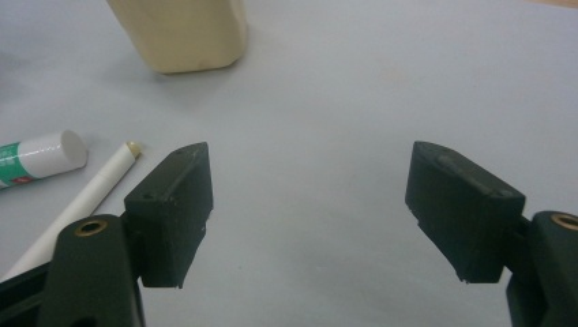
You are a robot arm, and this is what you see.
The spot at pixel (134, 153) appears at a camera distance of 192 mm.
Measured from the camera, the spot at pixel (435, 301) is 138 mm away.
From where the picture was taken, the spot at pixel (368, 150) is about 188 mm away.
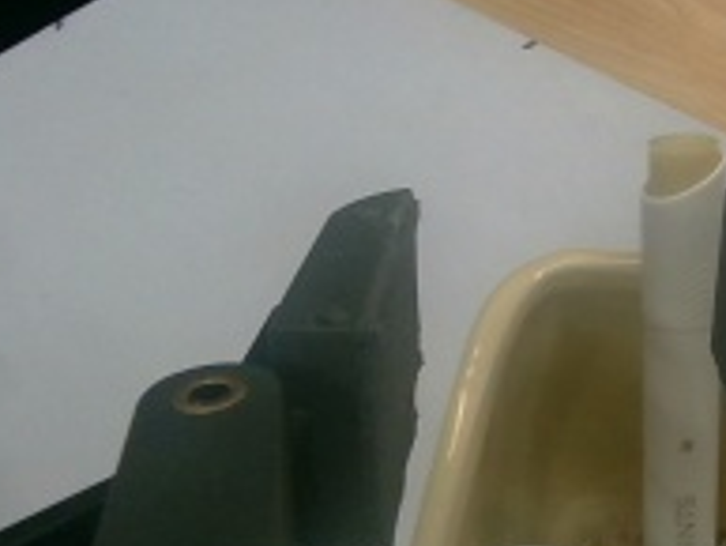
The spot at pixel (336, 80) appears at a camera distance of 355 mm.
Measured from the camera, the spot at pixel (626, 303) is 135 mm away.
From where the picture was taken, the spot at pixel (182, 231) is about 321 mm away.
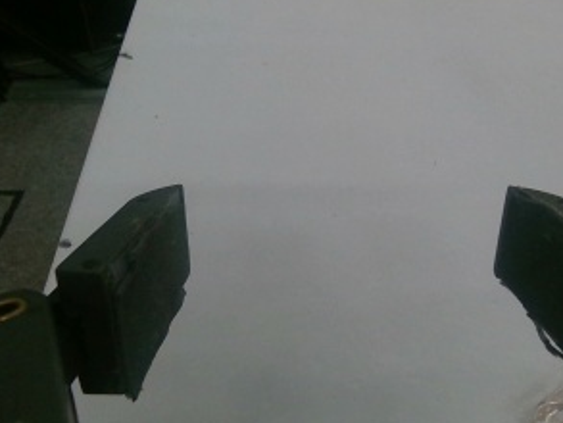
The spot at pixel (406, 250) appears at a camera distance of 162 mm.
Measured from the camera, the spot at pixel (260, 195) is 177 mm away.
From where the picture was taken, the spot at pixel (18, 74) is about 1259 mm away.
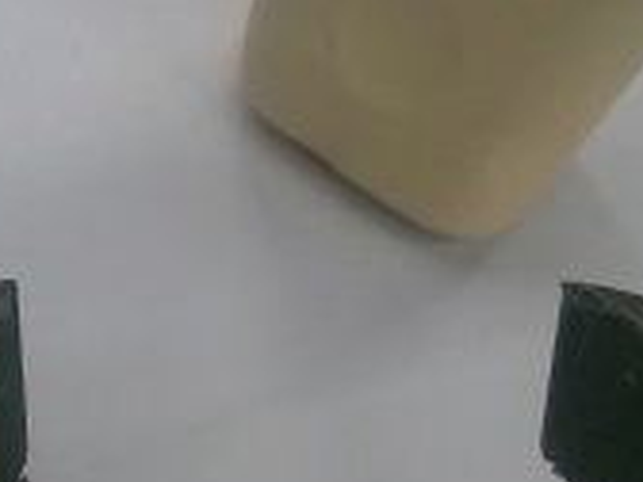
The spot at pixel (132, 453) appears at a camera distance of 154 mm.
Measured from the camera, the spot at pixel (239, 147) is 215 mm away.
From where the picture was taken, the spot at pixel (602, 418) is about 96 mm away.
